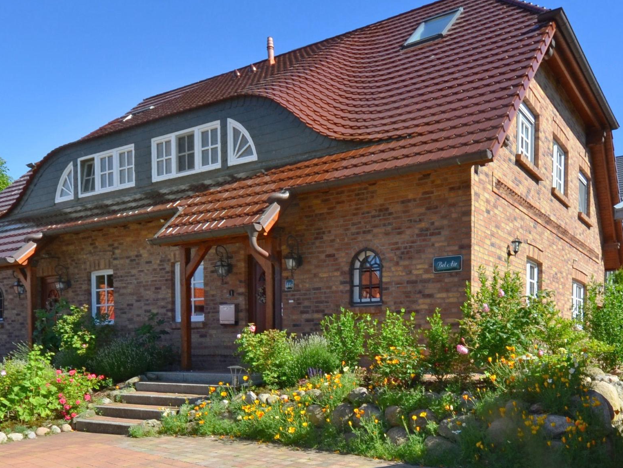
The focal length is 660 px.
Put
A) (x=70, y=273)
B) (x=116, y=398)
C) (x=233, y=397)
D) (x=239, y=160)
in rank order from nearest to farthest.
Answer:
(x=233, y=397)
(x=116, y=398)
(x=239, y=160)
(x=70, y=273)

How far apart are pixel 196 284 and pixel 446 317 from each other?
5718 millimetres

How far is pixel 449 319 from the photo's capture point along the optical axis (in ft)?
30.9

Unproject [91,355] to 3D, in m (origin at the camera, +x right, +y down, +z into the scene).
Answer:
(-4.19, 2.32, 12.53)

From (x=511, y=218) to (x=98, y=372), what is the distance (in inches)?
306

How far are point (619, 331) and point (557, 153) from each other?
5.47m

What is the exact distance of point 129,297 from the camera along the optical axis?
14191mm

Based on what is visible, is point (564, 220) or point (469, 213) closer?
point (469, 213)

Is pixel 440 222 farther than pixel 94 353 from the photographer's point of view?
No

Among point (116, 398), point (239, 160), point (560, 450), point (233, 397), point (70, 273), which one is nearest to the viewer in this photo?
point (560, 450)

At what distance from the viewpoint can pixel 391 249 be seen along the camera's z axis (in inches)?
400

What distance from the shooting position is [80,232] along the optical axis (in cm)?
1527

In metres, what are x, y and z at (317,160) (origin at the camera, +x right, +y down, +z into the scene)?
(0.10, -1.23, 11.20)

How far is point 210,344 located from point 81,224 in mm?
4241

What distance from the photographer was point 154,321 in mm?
13376

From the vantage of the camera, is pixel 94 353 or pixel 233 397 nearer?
pixel 233 397

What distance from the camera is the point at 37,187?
17.2 m

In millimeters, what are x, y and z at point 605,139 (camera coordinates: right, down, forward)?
(7219, -2300, 16069)

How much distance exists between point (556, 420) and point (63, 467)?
527 cm

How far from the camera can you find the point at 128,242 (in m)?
14.4

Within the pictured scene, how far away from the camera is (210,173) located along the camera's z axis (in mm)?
13368

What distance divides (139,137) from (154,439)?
26.1ft

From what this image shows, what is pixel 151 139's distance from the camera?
14531 mm
